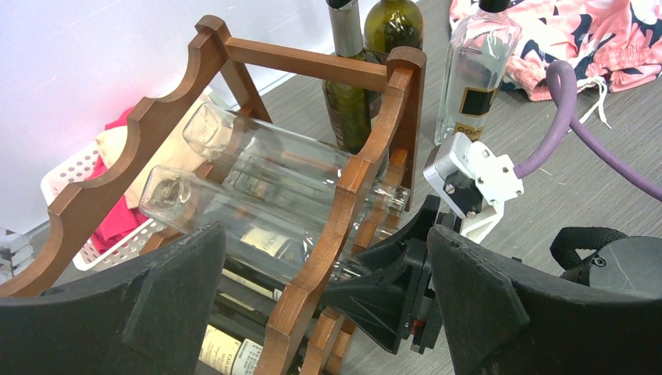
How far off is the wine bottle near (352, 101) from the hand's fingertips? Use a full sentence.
From the end effector fingertips to the wine bottle near (352, 101) it is 10.0 in.
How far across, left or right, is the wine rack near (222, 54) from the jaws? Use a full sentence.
Relative to the jaws, the side-to-side position of the wine rack is 4.4 in to the left.
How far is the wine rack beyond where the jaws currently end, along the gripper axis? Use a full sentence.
Counting only the direction the gripper points, the wine rack is ahead of the jaw tips by 10.0 in.
